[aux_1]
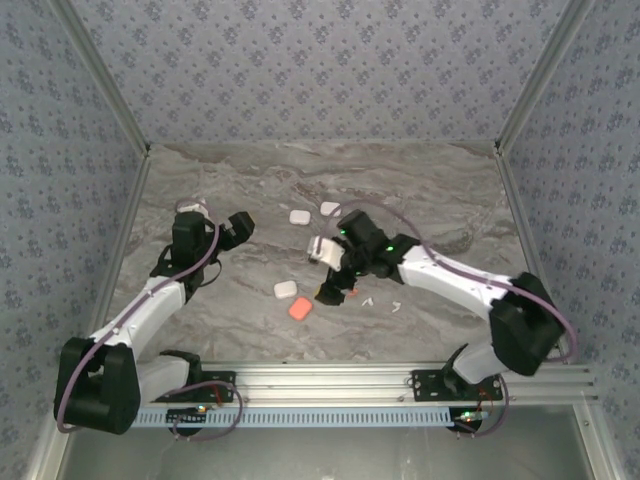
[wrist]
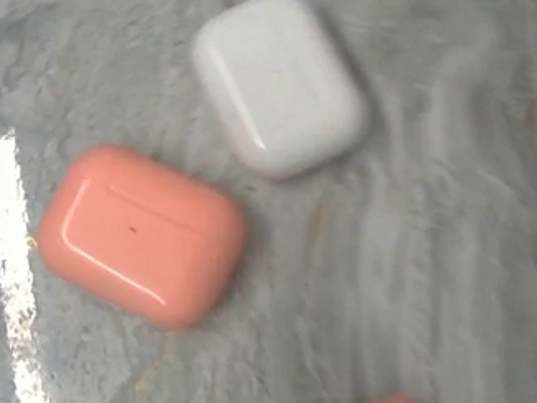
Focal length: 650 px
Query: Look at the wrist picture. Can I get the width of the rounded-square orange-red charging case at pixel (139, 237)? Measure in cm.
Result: 5.9
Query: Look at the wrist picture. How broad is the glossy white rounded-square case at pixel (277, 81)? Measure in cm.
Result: 4.5
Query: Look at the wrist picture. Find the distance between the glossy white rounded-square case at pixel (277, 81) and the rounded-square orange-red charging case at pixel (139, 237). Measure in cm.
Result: 6.3
